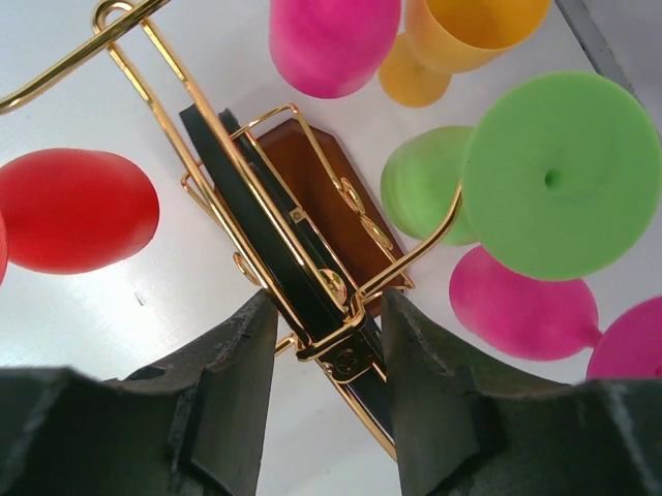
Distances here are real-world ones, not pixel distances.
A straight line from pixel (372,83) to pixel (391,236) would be 15.7 cm long.
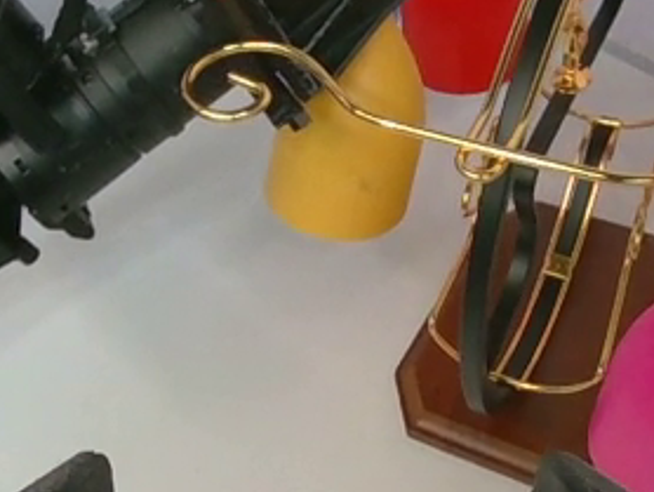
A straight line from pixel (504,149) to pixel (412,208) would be 31.7 cm long.
